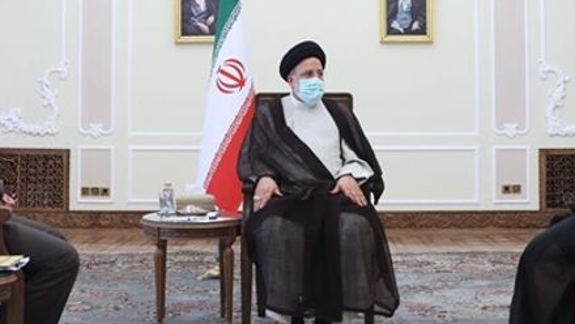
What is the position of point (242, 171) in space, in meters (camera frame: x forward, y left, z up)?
(4.89, 0.23, -0.05)

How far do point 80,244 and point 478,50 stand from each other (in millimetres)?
4183

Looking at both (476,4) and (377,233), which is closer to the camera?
(377,233)

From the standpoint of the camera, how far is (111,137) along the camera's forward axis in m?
9.49

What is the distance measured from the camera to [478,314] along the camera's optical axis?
203 inches

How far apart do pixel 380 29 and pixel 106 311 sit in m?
4.99

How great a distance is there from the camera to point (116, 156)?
949 cm

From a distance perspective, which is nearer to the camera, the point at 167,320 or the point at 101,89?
the point at 167,320

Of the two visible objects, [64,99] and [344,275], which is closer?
[344,275]

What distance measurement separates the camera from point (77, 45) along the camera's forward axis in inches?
374

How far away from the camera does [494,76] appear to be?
30.8ft

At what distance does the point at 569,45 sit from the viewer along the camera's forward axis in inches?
370

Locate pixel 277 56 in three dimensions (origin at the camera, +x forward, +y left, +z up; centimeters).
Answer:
(940, 10, 102)

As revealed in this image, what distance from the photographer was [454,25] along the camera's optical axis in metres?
9.41

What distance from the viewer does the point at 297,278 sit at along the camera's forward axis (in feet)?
14.8

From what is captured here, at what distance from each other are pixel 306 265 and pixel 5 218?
1.66 metres

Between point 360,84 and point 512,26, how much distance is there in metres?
1.60

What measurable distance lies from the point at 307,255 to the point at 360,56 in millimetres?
5138

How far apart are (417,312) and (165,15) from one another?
516 centimetres

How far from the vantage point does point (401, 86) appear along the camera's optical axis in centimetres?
942

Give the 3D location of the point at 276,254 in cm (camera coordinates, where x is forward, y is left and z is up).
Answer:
(453, 5, -42)
